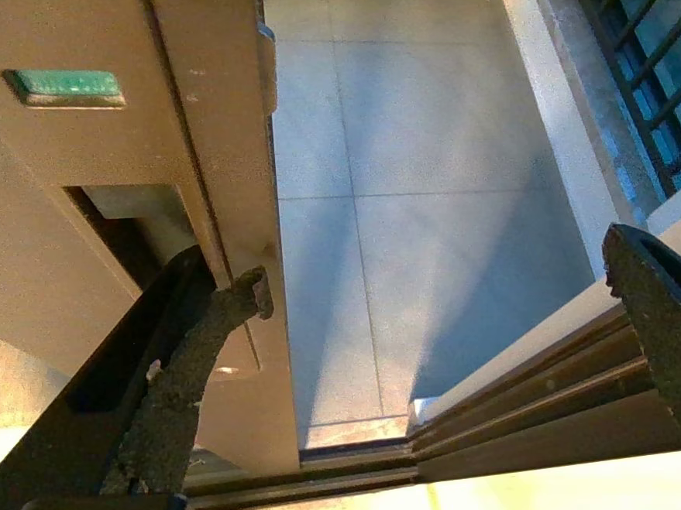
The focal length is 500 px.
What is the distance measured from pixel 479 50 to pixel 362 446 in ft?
4.370

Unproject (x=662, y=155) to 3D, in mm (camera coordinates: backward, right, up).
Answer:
(-1197, 817, 254)

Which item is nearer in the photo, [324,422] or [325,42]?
[324,422]

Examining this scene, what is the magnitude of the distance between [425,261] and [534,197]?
1.353ft

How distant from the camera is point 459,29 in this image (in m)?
1.719

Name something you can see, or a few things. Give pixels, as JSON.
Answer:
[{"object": "grooved brown jamb", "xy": [618, 386]}, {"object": "stile", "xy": [223, 139]}]

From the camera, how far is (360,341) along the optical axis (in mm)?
1258

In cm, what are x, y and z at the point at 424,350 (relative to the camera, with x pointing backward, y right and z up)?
(-125.9, 21.7, -24.4)

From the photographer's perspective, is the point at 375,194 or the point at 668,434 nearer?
the point at 668,434

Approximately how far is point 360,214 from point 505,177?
1.532ft

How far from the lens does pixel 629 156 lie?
1239 mm

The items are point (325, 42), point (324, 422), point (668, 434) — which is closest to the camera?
point (668, 434)

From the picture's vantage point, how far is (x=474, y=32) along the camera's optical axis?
1716 mm

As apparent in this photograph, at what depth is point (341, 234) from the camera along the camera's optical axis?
1376 mm

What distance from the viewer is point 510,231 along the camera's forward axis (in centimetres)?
141.4

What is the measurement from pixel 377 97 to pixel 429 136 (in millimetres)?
207

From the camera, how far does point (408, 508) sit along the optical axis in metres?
1.062

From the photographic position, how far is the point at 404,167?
1.474 m
